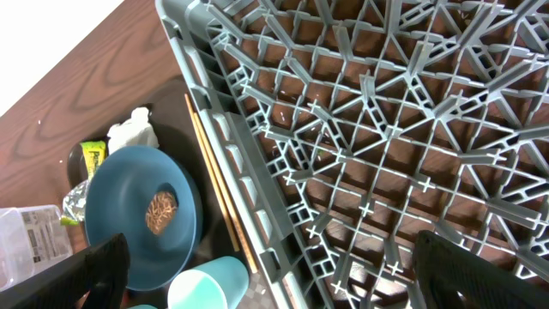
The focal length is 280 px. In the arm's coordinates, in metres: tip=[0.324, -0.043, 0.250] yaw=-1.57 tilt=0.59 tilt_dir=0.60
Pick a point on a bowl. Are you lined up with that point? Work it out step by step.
Bowl: at (138, 172)
Spot straight below the gripper: (347, 193)
Error right in the image ≈ -0.318 m
Error up in the image ≈ 0.019 m
Image right, in the arm's axes = (cos(yaw), sin(yaw)) = (cos(-1.57), sin(-1.57)) = (0.001, -1.000)
Image up, in the arm's axes = (-sin(yaw), cos(yaw)) = (1.000, 0.001)
Move = error right × image right + error up × image up = -0.318 × (0.001, -1.000) + 0.019 × (1.000, 0.001) = (0.019, 0.318) m
Goal = tip + move = (0.324, -0.043) + (0.019, 0.318) = (0.343, 0.275) m
Distance to move = √(0.019² + 0.318²) = 0.319 m
Lined up (within 0.02 m)? 0.319 ≥ 0.02, so no
